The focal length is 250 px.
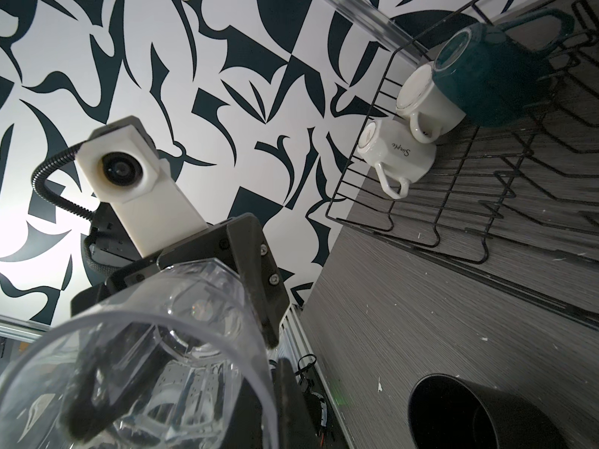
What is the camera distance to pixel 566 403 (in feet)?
0.835

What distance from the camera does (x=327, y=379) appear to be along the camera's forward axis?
0.532 m

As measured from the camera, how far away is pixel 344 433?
44.5 cm

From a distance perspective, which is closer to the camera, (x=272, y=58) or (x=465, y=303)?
(x=465, y=303)

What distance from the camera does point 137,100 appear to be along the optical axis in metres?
0.536

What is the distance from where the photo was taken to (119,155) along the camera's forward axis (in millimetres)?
128

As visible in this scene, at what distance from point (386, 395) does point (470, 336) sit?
156mm

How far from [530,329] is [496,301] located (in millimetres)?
39

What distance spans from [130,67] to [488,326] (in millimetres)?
765

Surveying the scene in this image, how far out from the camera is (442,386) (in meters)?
0.273

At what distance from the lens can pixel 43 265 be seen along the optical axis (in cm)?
55.4

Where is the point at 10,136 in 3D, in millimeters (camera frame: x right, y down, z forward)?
(-635, -181, 483)

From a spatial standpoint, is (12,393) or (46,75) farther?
(46,75)

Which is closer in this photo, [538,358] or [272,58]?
[538,358]

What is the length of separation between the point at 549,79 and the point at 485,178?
117 millimetres

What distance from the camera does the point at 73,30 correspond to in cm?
47.4

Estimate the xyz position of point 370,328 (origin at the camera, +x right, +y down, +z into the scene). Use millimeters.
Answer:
(126, 179, 478)
